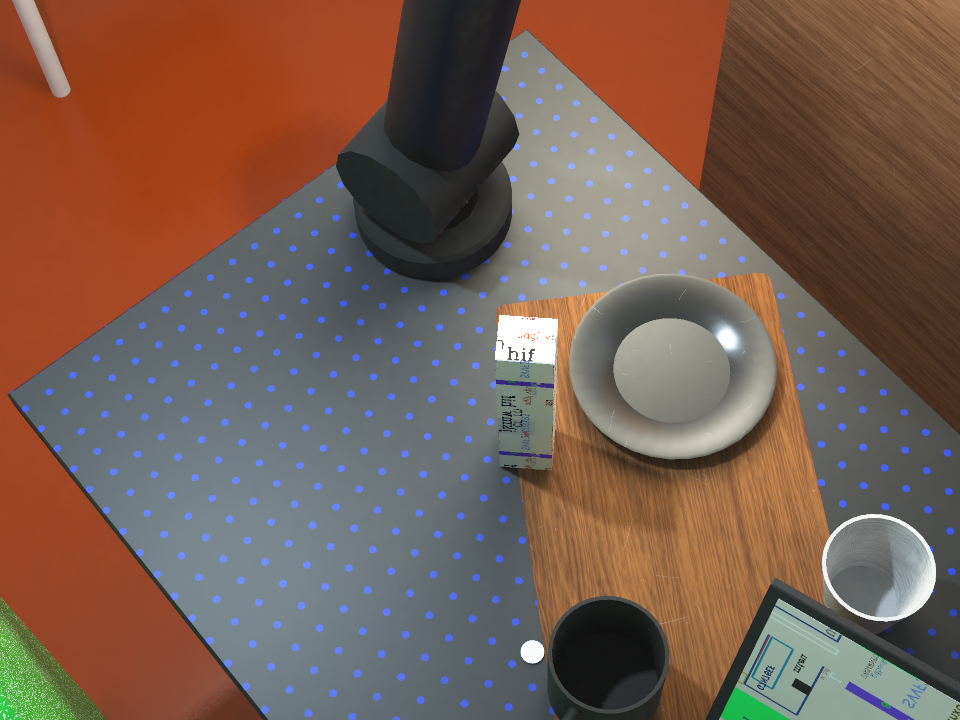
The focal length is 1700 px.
The plate at (672,366) and the point at (707,83): which is further from the camera?
The point at (707,83) is farther.
Work out how far the box at (526,391) is from the coin at (532,652).
Approximately 0.22 m.
Tell me how far into the scene the box at (526,391) sits, measured from the camera.
1.29 m.
